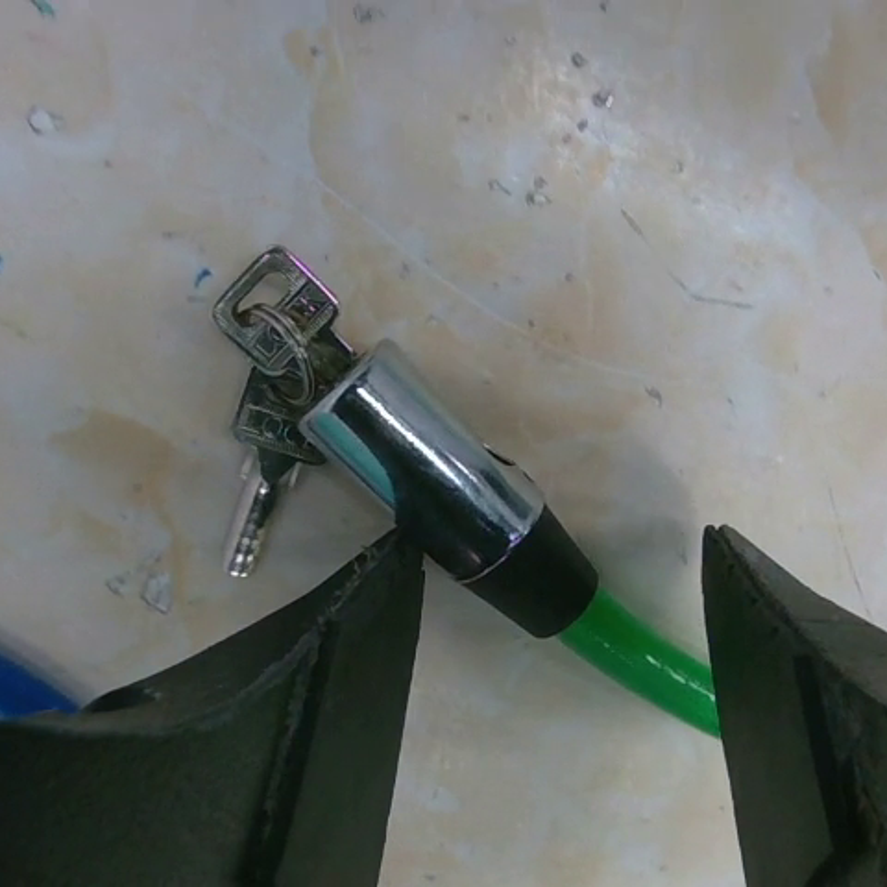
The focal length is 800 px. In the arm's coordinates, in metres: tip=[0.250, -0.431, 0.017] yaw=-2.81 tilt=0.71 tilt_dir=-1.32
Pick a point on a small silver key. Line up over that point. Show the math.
Small silver key: pixel (272, 470)
Going straight down, the gripper lands at: (559, 547)
Offset right in the image: about -0.053 m
Offset up in the image: about 0.014 m
Image right, in the arm's axes = (cos(yaw), sin(yaw)) = (cos(-2.81), sin(-2.81)) = (-0.946, -0.326)
Image up, in the arm's axes = (-sin(yaw), cos(yaw)) = (0.326, -0.946)
Move = offset right * image right + offset up * image up = -0.053 * (-0.946, -0.326) + 0.014 * (0.326, -0.946) = (0.055, 0.004) m
Goal = tip + move = (0.250, -0.431) + (0.055, 0.004) = (0.305, -0.427) m
Length of the move = sqrt(0.055^2 + 0.004^2) = 0.055 m
Lined up to begin with (within 0.02 m)? 0.055 >= 0.02, so no
